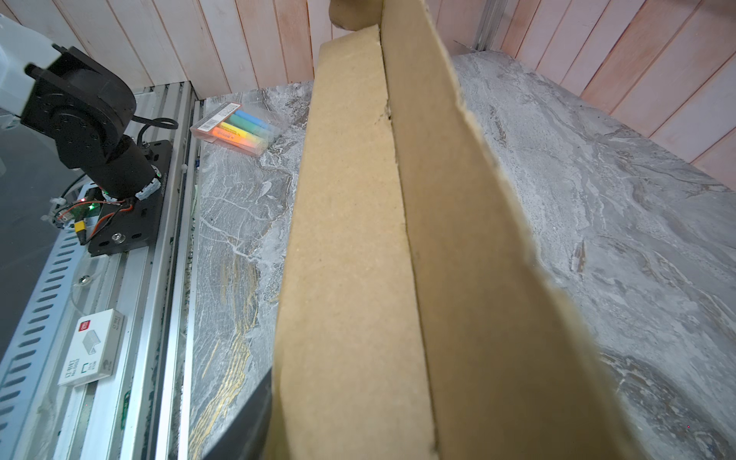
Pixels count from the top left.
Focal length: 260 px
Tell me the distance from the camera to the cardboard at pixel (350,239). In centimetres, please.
10 cm
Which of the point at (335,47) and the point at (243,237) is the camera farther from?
The point at (243,237)
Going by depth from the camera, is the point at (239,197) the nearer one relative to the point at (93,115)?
No
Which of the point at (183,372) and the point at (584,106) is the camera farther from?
The point at (584,106)
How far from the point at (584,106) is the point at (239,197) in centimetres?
63 cm
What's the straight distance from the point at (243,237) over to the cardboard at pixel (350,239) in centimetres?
26 cm
